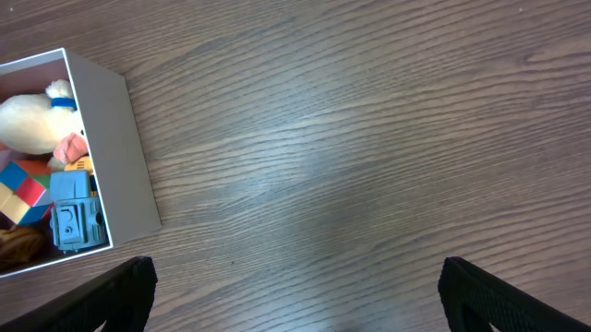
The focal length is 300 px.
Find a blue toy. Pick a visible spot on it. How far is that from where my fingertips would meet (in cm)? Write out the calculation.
Where the fingertips would meet: at (292, 274), depth ~ 9.5 cm
Blue toy: at (78, 229), depth ~ 29.3 cm
Ahead = object depth - fingertip depth = 29.3 - 9.5 = 19.8 cm
Right of the fingertips ~ -21.1 cm
Down from the fingertips ~ 2.9 cm
Distance = sqrt(ahead**2 + right**2 + down**2) = sqrt(19.8**2 + (-21.1)**2 + 2.9**2) = 29.1 cm
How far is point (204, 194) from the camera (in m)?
0.36
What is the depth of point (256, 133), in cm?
35.6
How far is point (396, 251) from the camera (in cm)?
34.7
